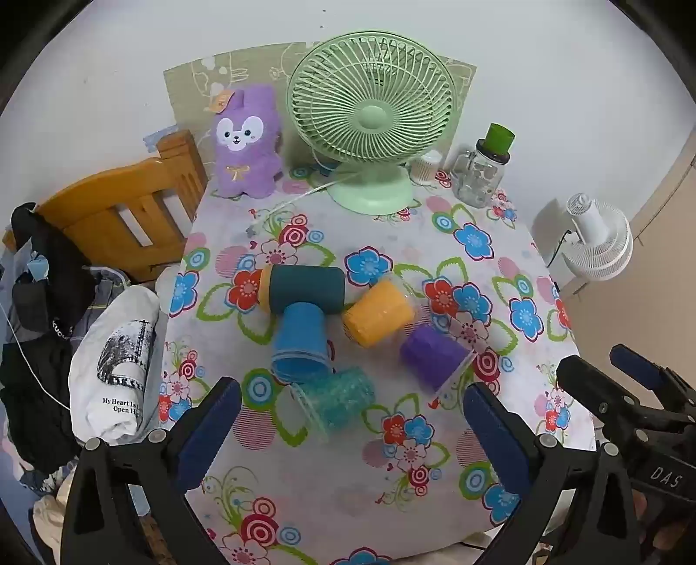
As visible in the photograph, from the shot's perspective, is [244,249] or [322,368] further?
[244,249]

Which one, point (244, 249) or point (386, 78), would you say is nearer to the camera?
point (386, 78)

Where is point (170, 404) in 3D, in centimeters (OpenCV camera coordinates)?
(-25.4, 14.4, 29.5)

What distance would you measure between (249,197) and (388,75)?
14.35 inches

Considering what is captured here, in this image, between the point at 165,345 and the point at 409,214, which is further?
the point at 409,214

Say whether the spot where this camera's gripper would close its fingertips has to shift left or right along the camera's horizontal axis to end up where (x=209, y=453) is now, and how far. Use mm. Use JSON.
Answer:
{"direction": "left", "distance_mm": 51}

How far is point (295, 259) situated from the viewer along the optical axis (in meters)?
0.418

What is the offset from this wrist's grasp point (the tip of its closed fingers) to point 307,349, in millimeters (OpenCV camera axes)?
(-46, 15, 152)

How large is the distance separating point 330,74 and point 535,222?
0.890 meters

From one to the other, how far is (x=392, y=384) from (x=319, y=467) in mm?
145

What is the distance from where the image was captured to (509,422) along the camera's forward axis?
0.249 ft

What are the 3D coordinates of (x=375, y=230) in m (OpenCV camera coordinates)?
(0.043, -0.126, 0.456)

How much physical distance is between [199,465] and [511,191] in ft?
2.887

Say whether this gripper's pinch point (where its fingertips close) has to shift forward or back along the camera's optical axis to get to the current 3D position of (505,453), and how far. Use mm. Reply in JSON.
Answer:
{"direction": "back", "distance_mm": 60}

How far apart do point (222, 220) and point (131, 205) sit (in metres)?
0.318

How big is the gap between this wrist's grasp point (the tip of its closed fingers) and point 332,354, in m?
0.225

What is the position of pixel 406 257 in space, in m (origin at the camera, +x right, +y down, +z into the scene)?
(0.094, -0.076, 0.435)

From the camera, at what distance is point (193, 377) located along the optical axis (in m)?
0.318

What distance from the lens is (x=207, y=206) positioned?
46.6 cm

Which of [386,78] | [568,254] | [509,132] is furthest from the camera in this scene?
[568,254]

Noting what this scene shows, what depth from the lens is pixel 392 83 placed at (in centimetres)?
22.3

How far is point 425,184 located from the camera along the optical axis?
0.532 m

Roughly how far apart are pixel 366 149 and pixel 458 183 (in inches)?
11.28

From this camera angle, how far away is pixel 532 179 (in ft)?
1.970

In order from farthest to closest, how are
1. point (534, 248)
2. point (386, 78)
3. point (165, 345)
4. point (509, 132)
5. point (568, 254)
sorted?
point (568, 254)
point (534, 248)
point (509, 132)
point (165, 345)
point (386, 78)

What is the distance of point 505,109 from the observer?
0.414 m

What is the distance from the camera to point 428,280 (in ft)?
1.362
